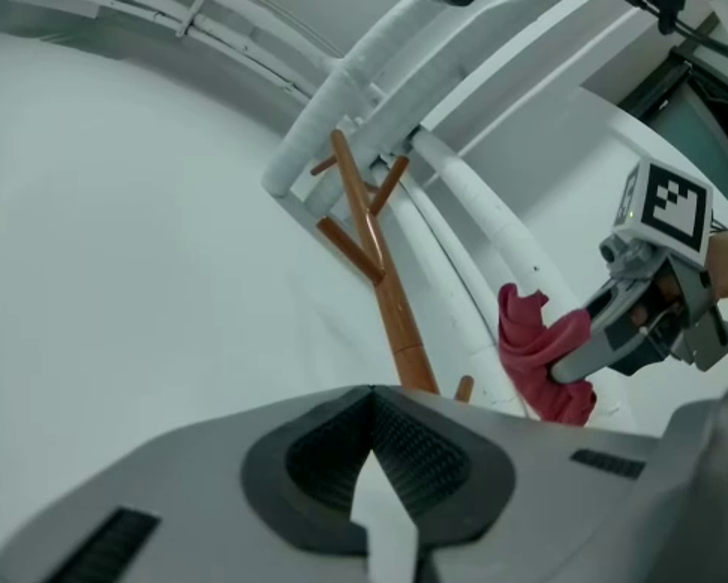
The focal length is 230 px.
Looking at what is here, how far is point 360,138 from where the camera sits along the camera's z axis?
26.56 inches

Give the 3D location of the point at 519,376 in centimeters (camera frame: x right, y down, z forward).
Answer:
(12.3, 7.0, 15.5)

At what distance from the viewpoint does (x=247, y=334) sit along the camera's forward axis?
17.53 inches

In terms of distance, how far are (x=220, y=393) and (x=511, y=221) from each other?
26.21 inches

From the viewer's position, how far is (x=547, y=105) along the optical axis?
576mm

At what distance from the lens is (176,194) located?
46.0 centimetres

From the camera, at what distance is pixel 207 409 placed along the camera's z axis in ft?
1.043

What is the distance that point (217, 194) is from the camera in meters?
0.562

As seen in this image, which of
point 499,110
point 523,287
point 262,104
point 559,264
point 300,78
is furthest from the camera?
point 262,104

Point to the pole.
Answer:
(390, 301)

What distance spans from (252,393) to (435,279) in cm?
46.7

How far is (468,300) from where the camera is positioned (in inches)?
18.81

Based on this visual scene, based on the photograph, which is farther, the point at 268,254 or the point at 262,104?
the point at 262,104

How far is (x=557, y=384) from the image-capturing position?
13.6cm

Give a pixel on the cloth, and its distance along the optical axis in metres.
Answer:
[540, 352], 0.133 metres

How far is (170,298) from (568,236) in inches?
40.42

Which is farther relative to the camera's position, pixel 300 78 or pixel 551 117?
pixel 300 78

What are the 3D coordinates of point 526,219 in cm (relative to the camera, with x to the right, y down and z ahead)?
(54.0, -23.5, 63.0)

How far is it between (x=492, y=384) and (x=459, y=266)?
270mm
